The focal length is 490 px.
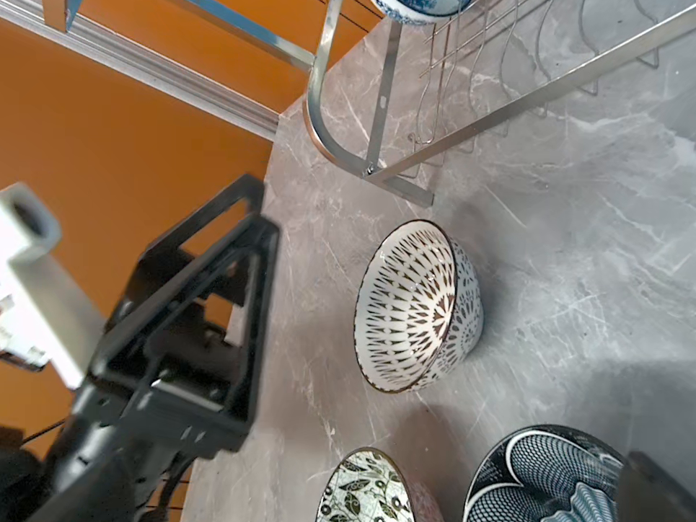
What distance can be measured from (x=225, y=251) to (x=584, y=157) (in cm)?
24.4

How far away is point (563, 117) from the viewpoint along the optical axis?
1.107 ft

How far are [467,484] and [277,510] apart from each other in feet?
0.92

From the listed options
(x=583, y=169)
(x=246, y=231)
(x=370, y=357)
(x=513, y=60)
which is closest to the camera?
(x=246, y=231)

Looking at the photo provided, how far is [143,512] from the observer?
0.26m

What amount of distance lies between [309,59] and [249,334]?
0.26 m

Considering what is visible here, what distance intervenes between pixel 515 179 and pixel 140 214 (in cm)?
69.6

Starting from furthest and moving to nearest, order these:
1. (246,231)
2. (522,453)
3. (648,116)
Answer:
(648,116), (522,453), (246,231)

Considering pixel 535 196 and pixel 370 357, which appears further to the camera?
pixel 370 357

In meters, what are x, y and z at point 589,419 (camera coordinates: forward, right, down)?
(0.272, 0.135, 0.081)

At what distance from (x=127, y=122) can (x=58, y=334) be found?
73.8cm

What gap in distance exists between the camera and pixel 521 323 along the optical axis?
0.33m

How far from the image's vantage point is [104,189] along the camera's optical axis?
2.743 feet

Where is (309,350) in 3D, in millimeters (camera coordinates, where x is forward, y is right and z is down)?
(579, -42, 93)

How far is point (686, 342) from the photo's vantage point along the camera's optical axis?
0.24 m

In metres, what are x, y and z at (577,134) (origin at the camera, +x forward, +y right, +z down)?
(0.324, 0.161, -0.083)

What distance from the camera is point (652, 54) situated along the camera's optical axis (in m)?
0.29

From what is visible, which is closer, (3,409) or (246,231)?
(246,231)

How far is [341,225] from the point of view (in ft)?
1.97

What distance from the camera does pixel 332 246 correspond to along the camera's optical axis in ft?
1.99

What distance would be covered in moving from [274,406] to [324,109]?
1.373 ft

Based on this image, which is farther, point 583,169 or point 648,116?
point 583,169

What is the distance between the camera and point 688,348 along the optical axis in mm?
236
